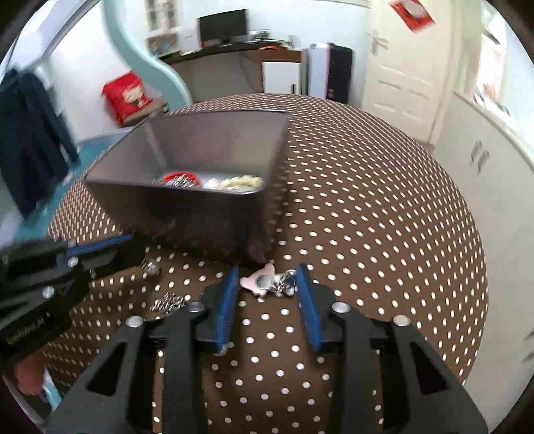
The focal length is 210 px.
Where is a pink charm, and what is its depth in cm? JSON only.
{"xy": [260, 280], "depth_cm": 13.1}
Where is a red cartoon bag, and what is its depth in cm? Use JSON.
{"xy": [125, 94], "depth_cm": 118.9}
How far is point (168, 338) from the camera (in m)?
0.06
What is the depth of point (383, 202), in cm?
17.2
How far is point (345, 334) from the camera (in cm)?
6.1
